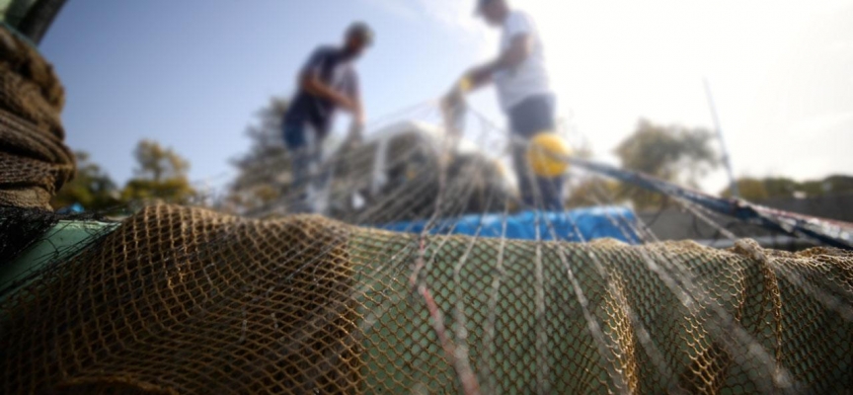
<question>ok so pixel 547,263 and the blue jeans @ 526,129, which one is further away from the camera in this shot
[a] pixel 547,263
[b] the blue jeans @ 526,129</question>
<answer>[b] the blue jeans @ 526,129</answer>
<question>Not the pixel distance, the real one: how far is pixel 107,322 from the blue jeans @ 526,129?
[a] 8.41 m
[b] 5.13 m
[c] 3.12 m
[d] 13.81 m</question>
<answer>[c] 3.12 m</answer>
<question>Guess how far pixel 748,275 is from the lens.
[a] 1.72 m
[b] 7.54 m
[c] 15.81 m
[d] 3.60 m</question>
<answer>[a] 1.72 m</answer>
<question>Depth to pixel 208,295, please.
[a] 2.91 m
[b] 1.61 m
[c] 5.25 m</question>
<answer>[b] 1.61 m</answer>
